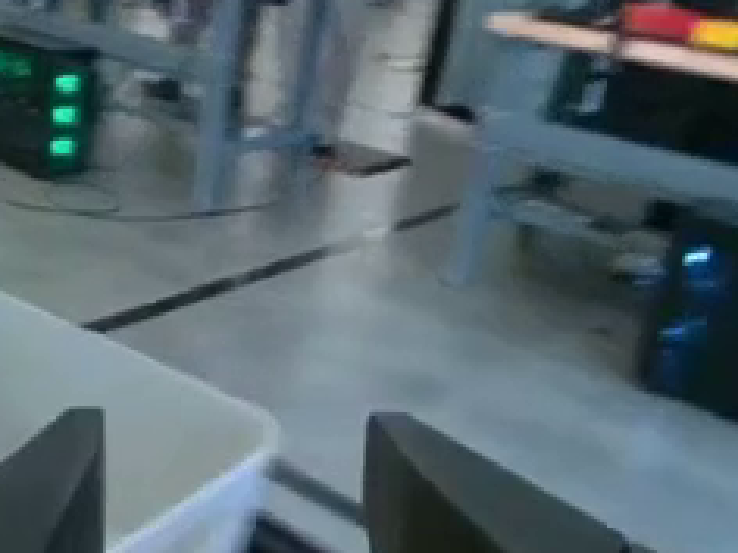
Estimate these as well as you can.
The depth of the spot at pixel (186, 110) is 433.9cm.
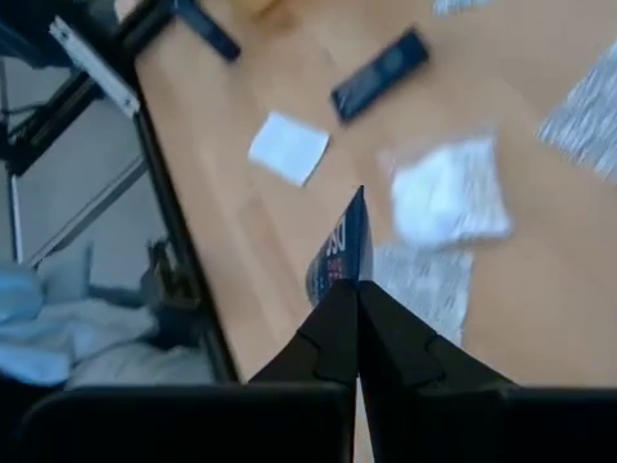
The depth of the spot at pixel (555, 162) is 29.7cm.
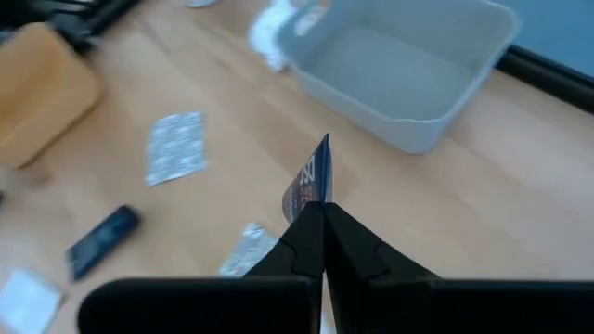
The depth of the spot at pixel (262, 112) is 38.2cm.
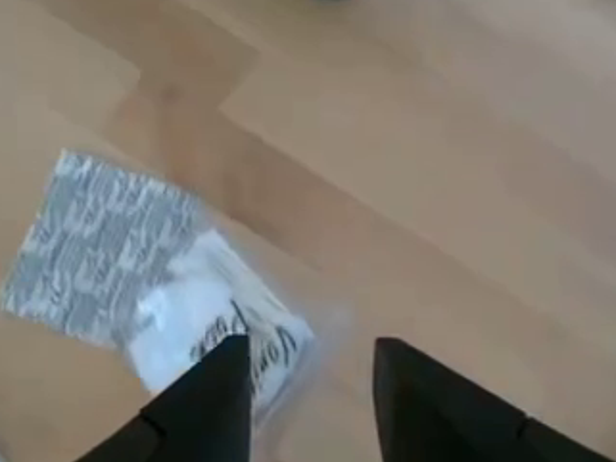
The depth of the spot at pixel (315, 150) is 35.4cm.
